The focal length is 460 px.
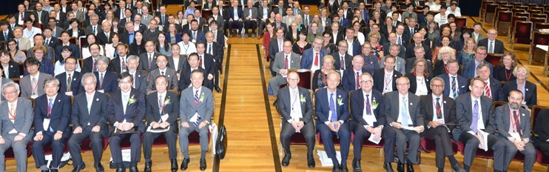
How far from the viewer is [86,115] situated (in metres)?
5.06

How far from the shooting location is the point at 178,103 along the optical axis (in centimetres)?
538

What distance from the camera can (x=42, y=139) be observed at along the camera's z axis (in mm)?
4802

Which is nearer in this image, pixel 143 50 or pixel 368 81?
pixel 368 81

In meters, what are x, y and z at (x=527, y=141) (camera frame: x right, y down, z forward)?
(2.63, 0.58, 5.03)

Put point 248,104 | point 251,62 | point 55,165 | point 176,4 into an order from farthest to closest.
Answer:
point 176,4 > point 251,62 > point 248,104 > point 55,165

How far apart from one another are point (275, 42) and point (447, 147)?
4062 mm

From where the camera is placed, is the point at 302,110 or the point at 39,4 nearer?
the point at 302,110

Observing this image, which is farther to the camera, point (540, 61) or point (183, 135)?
point (540, 61)

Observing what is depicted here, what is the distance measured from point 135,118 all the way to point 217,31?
461 centimetres

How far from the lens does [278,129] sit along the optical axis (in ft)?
20.9

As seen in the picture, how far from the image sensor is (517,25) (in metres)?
11.4

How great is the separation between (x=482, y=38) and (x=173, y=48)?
5.67 m

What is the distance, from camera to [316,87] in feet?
21.2

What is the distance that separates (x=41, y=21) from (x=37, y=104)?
23.7 ft

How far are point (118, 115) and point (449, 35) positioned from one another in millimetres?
6621

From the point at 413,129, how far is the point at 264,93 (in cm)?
318

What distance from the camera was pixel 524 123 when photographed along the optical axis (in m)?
5.13

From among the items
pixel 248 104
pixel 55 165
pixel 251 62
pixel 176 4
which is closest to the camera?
pixel 55 165

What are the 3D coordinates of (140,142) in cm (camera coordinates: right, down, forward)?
(-148, 62, 502)

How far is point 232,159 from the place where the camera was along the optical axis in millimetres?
5481

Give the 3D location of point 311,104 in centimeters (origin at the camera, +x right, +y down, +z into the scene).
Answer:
(43, 22, 549)

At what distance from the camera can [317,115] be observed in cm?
538
